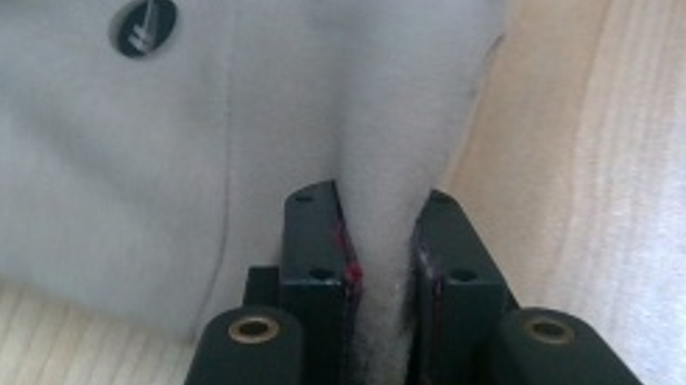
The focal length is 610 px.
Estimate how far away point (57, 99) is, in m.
0.139
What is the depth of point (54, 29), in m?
0.151
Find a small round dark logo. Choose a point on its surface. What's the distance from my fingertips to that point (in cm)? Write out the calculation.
Where the fingertips would meet: at (361, 255), depth ≈ 11.4 cm
Small round dark logo: at (143, 26), depth ≈ 14.5 cm
Ahead = object depth − fingertip depth = 14.5 − 11.4 = 3.1 cm
Right of the fingertips ≈ -5.0 cm
Down from the fingertips ≈ -5.3 cm
Total distance = √(ahead² + right² + down²) = √(3.1² + (-5.0)² + (-5.3)²) = 7.9 cm
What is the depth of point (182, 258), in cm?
11.4
